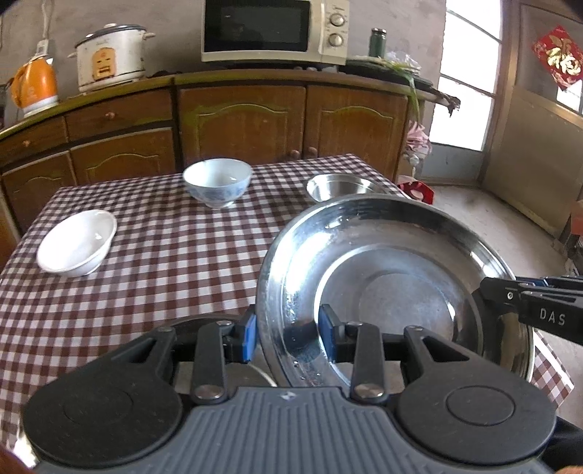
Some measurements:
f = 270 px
Q: i need the depth for the checked table at pixel [164, 255]
Reply in plain English.
A: I'd say 38.6cm.
Q: Distance, the spot at [364, 435] to the spot at [482, 221]? Reply in plain English.
A: My estimate is 187.6cm.
Q: quick check: the spot at [226, 140] or the large steel plate at pixel [393, 263] closer to cam? Reply in plain English.
A: It looks like the large steel plate at pixel [393, 263] is nearer.
Q: Is the white bowl at pixel [76, 248] in front of the spot at [482, 221], as seen from the camera?
A: Yes
Q: what depth is the spot at [340, 74] at
Reply in plain English.
A: Somewhere near 68.9cm.
Q: The spot at [480, 98] is how far from the camera? Reply in plain English.
A: 149.2cm from the camera.
Q: camera to the spot at [238, 71] longer than camera to the spot at [335, 213]?
A: Yes
